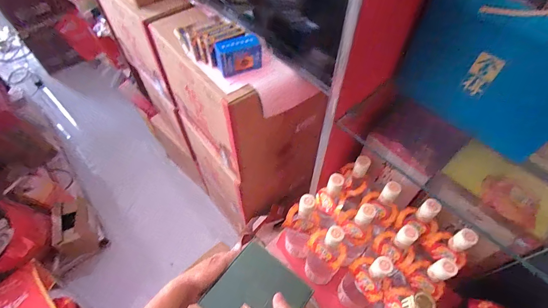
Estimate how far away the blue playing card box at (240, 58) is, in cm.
61.9
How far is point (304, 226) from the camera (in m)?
0.593
